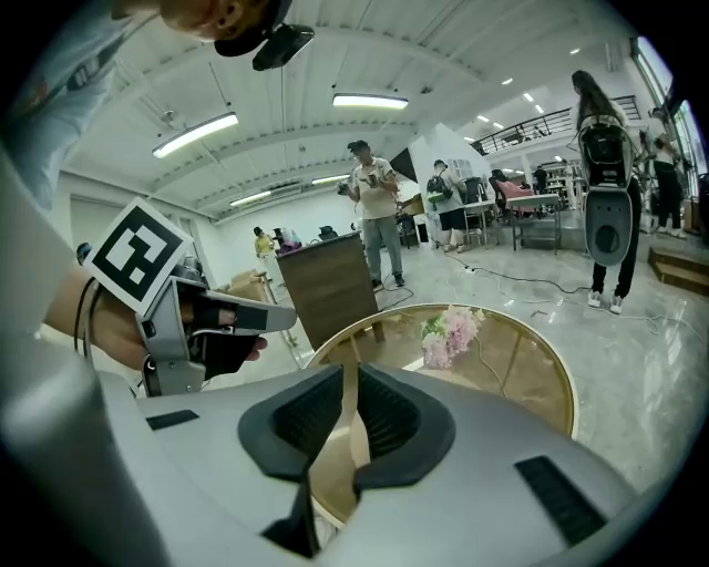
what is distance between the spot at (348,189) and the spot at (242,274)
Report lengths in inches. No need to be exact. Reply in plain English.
Going straight from the spot at (348,189) to the spot at (242,274) covers 124 inches.
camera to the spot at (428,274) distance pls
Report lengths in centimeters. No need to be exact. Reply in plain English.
In this image, the depth of the spot at (428,274) is roughly 207 centimeters.
